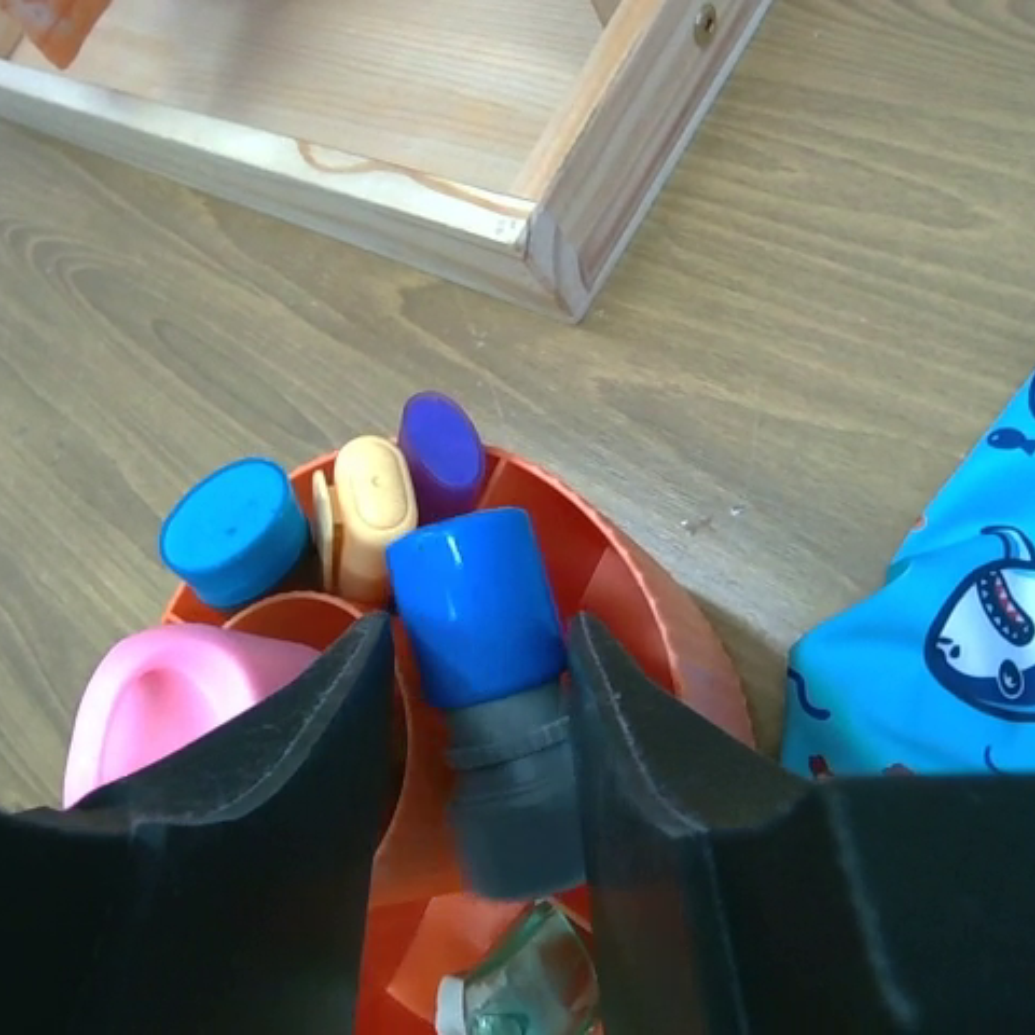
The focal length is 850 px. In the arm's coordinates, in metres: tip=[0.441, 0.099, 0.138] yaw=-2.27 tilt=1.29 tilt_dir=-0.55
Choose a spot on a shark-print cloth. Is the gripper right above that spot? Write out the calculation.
Shark-print cloth: at (1027, 637)
Going straight down, the gripper lands at: (478, 633)
Offset right in the image ~ 0.094 m
Offset up in the image ~ 0.012 m
Image right, in the arm's axes = (cos(yaw), sin(yaw)) = (cos(-2.27), sin(-2.27)) = (-0.644, -0.765)
Image up, in the arm's axes = (-sin(yaw), cos(yaw)) = (0.765, -0.644)
Move = offset right * image right + offset up * image up = 0.094 * (-0.644, -0.765) + 0.012 * (0.765, -0.644) = (-0.051, -0.080) m
Target = tip + move = (0.441, 0.099) + (-0.051, -0.080) = (0.390, 0.019) m
Distance to move = sqrt((-0.051)**2 + (-0.080)**2) = 0.095 m
Lined up (within 0.02 m)? 0.095 >= 0.02, so no
